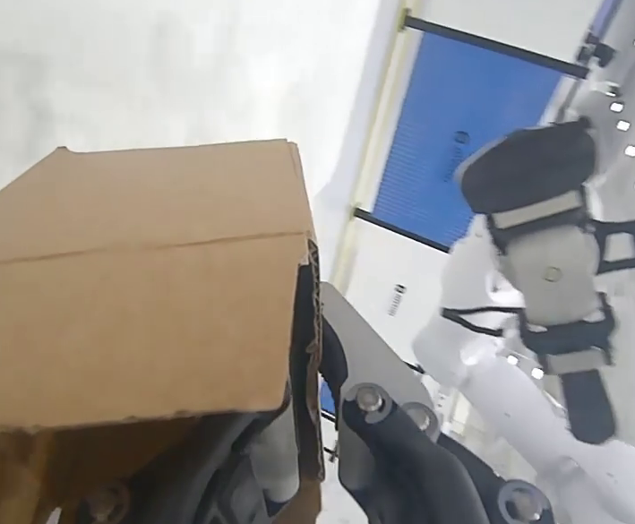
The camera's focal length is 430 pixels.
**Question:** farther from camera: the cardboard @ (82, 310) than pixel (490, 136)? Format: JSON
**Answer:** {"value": false}

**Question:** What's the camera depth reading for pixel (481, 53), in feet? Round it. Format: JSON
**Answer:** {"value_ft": 9}

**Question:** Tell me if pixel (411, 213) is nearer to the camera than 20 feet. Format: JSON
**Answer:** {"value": true}

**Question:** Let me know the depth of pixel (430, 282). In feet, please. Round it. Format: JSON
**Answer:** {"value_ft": 13}

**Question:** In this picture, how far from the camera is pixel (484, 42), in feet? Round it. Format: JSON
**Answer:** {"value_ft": 9}

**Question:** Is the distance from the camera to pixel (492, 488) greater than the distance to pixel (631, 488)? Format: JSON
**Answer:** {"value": false}

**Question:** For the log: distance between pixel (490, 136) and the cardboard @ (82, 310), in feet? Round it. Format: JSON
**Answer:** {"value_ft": 11}

